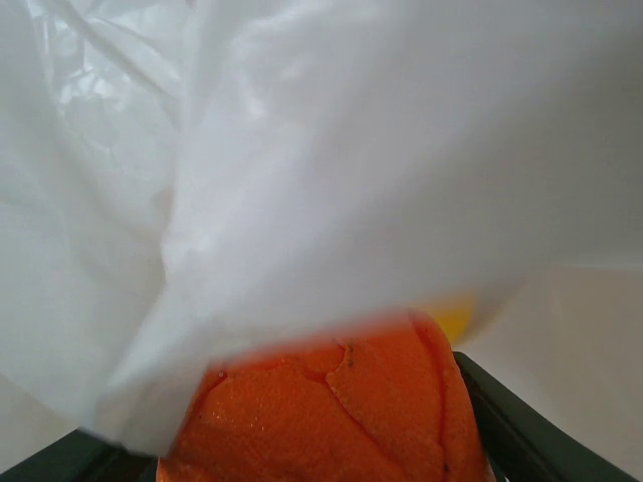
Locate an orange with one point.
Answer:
[322,412]

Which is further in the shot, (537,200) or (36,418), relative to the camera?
(36,418)

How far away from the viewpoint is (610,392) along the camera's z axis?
0.173 m

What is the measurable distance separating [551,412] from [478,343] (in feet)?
0.138

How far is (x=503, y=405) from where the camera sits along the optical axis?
0.075m

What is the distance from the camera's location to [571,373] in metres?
0.182

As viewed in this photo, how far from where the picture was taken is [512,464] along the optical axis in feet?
0.231

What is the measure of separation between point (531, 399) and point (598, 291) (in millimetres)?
61

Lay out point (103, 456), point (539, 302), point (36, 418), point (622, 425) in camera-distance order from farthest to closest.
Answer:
point (36, 418)
point (539, 302)
point (622, 425)
point (103, 456)

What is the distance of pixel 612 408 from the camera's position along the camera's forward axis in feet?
0.562

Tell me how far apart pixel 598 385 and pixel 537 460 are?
149 mm

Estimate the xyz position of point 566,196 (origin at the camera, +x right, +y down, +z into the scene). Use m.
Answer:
(0.134, -0.023, 0.213)

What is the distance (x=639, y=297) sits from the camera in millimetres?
182

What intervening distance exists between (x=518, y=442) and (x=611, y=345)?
151 mm

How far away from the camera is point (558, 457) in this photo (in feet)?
0.198

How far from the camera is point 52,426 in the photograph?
1.018 feet

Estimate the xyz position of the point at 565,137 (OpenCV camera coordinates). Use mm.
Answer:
(141, -58, 225)
